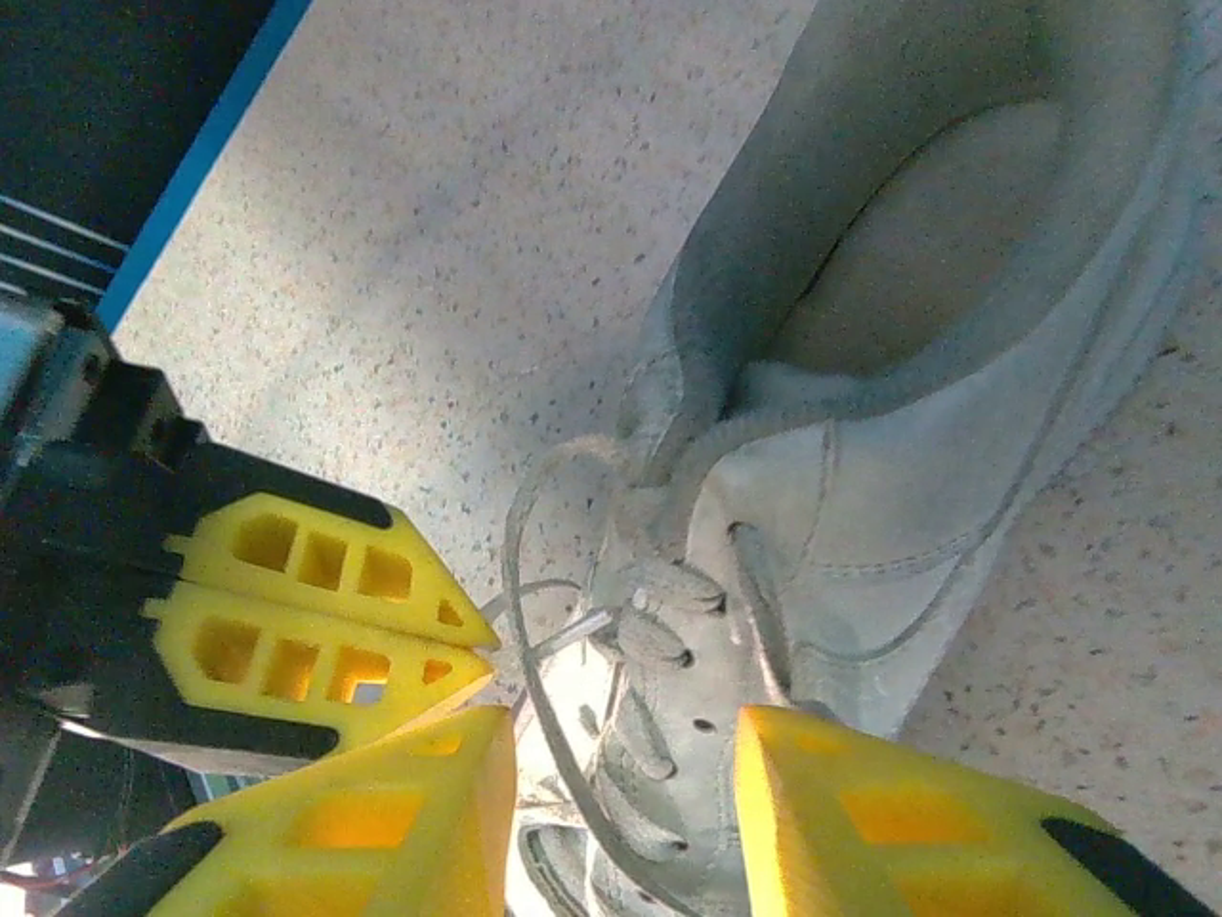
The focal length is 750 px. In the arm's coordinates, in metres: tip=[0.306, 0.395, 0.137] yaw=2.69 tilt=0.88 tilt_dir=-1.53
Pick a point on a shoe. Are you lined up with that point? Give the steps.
Shoe: pixel (927, 276)
Where the gripper would land if lowered vertically: (861, 709)
Gap right in the picture ≈ 0.032 m
Gap up in the picture ≈ 0.108 m
Picture right, in the arm's axes = (cos(yaw), sin(yaw)) = (cos(2.69), sin(2.69)) = (-0.900, 0.436)
Picture up, in the arm's axes = (-sin(yaw), cos(yaw)) = (-0.436, -0.900)
Move = gap right × picture right + gap up × picture up = 0.032 × (-0.900, 0.436) + 0.108 × (-0.436, -0.900) = (-0.076, -0.083) m
Target = tip + move = (0.306, 0.395) + (-0.076, -0.083) = (0.230, 0.312) m
Length of the move = √((-0.076)² + (-0.083)²) = 0.113 m
Lined up (within 0.02 m)? 0.113 ≥ 0.02, so no
